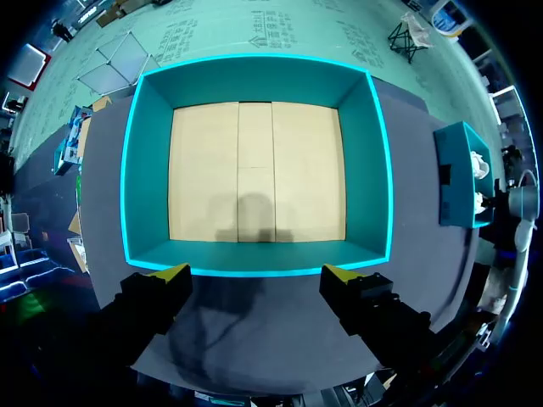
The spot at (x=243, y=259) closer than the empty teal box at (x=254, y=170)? yes
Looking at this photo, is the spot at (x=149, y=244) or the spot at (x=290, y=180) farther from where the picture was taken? the spot at (x=290, y=180)
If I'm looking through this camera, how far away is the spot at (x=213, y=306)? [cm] 33.6 cm
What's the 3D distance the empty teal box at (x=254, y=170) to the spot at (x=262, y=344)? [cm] 41.0 cm
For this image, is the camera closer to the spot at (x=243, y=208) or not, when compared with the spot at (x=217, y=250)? no
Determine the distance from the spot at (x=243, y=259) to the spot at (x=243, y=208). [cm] 11.4 cm
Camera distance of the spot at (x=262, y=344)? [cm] 34.1 cm
